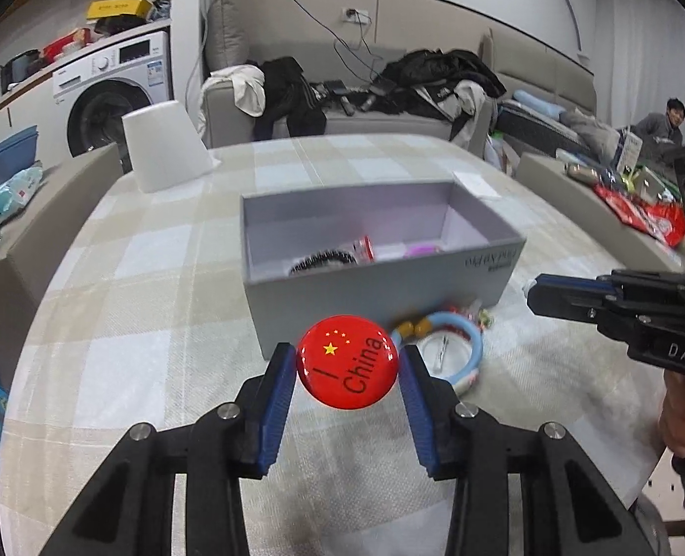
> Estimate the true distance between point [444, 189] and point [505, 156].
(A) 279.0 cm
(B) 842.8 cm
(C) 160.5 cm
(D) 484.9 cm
C
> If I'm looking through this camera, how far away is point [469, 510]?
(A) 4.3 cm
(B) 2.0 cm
A
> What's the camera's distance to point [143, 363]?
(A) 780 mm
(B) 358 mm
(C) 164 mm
C
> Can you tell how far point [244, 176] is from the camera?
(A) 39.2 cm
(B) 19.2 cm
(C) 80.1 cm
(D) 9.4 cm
A
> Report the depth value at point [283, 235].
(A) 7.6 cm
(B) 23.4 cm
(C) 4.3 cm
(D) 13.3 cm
B
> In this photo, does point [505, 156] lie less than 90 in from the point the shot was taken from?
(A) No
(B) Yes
B
